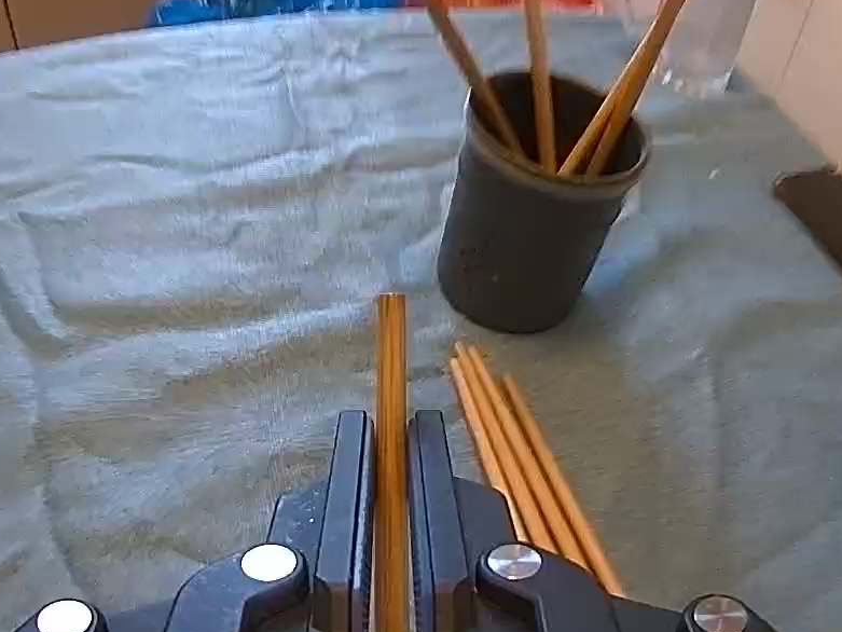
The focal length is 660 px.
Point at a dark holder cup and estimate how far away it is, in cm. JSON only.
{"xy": [519, 244], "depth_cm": 27.6}
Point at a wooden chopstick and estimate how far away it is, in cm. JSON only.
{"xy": [429, 0], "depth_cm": 24.9}
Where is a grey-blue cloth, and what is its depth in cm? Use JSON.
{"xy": [106, 331], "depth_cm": 29.6}
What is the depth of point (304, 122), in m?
0.43
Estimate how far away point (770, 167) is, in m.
0.44
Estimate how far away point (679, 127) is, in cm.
46.3
